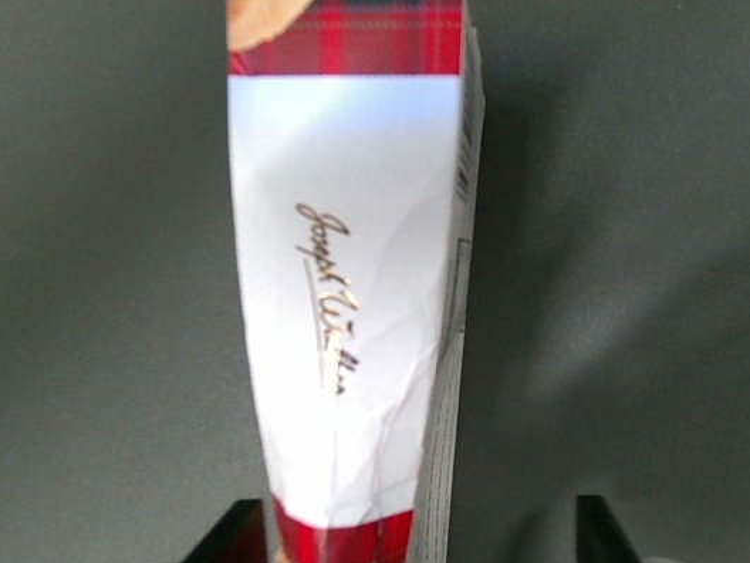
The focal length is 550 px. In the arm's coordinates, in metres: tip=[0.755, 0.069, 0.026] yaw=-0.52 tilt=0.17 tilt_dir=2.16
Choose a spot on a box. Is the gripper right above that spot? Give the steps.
Box: at (355, 333)
Spot straight below the gripper: (420, 493)
Offset right in the image ≈ 0.008 m, ignoring height (the point only appears left of the landing spot because of the viewpoint)
Offset up in the image ≈ 0.057 m
Image right, in the arm's axes = (cos(yaw), sin(yaw)) = (cos(-0.52), sin(-0.52)) = (0.868, -0.497)
Image up, in the arm's axes = (-sin(yaw), cos(yaw)) = (0.497, 0.868)
Move = offset right × image right + offset up × image up = 0.008 × (0.868, -0.497) + 0.057 × (0.497, 0.868) = (0.035, 0.045) m
New position = tip + move = (0.755, 0.069) + (0.035, 0.045) = (0.790, 0.114) m
Distance to move = √(0.035² + 0.045²) = 0.057 m
Lined up (within 0.02 m)? 0.057 ≥ 0.02, so no
